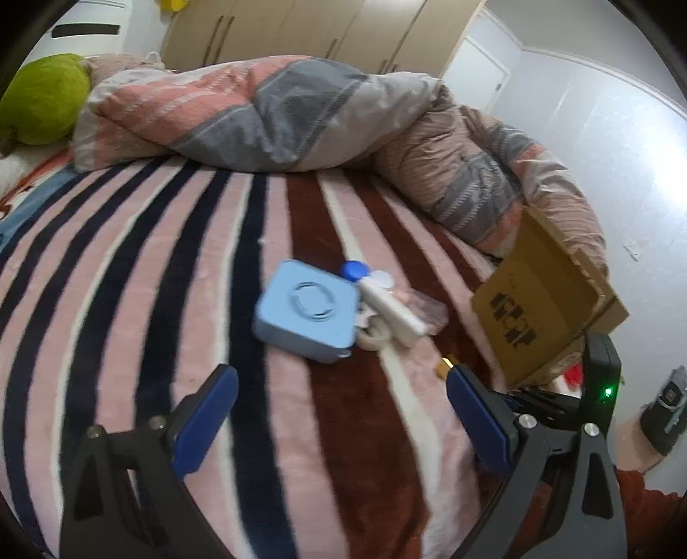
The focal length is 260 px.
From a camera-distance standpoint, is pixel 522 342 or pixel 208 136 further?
pixel 208 136

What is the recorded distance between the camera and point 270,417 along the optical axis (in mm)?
168

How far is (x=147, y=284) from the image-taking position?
0.646ft

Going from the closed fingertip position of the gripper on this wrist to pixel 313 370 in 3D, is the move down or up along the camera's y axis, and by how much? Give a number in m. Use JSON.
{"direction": "down", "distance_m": 0.030}

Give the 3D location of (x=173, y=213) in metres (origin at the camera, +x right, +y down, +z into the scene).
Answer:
(-0.219, -0.101, 0.279)

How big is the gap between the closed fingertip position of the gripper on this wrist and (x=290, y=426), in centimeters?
8.1

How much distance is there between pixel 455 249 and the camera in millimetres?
513

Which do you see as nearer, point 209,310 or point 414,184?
point 209,310

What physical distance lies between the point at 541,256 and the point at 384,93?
423mm

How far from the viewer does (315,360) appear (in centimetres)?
21.5

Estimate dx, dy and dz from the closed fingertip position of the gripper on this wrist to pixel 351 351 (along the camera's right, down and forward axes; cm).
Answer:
(0.9, 2.0, 10.5)

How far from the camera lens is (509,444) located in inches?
2.36

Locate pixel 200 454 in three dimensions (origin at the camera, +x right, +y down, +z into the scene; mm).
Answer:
(-50, 57, 70)

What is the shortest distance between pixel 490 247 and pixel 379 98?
42.4 centimetres

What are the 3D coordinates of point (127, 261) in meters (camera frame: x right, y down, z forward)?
(-0.219, -0.031, 0.201)

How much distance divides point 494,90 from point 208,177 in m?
3.267

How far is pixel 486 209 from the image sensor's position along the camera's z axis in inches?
20.70

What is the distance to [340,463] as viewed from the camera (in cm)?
16.0

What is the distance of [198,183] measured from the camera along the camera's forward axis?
1.163ft

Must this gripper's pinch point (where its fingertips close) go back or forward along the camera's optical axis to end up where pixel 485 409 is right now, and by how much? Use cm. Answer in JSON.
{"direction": "back", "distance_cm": 5.2}

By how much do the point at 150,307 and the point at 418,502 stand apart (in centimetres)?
27.2

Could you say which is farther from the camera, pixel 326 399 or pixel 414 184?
pixel 414 184

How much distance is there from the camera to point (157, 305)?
0.619 ft

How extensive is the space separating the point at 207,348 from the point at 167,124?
395 millimetres

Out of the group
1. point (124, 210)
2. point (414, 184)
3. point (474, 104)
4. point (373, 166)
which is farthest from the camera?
point (474, 104)

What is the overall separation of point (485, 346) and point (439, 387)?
125 mm

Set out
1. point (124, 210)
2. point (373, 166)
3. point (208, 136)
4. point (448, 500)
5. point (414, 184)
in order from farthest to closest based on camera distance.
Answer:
point (373, 166) → point (414, 184) → point (208, 136) → point (124, 210) → point (448, 500)
